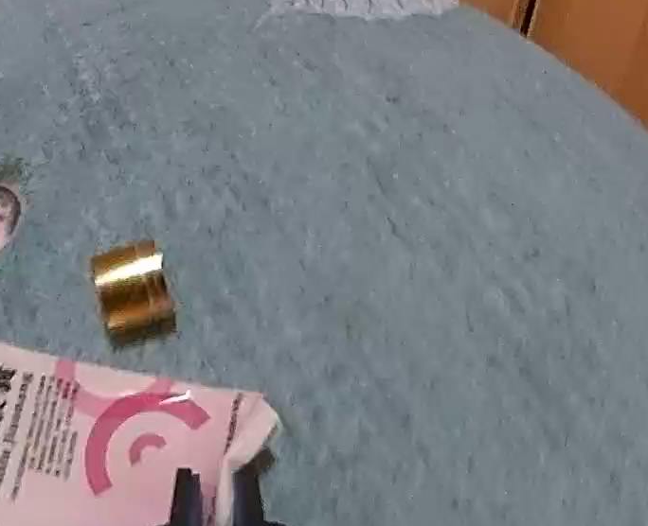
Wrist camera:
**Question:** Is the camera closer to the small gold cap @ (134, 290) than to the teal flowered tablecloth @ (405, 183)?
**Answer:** yes

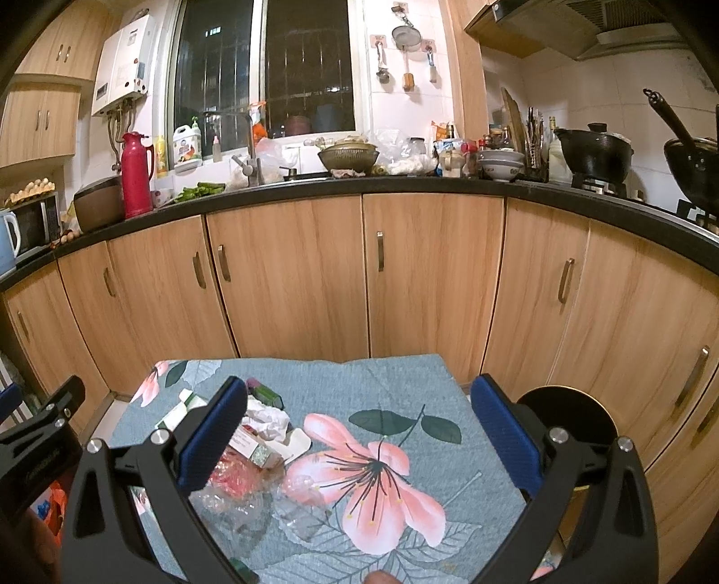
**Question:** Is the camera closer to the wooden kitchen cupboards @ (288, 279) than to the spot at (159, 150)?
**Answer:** yes

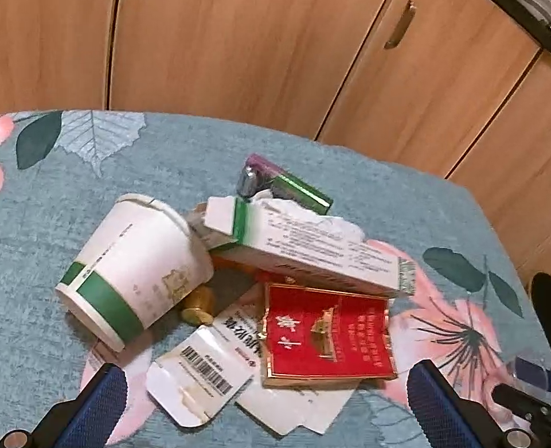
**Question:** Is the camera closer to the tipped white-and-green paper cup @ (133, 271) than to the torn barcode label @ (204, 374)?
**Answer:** yes

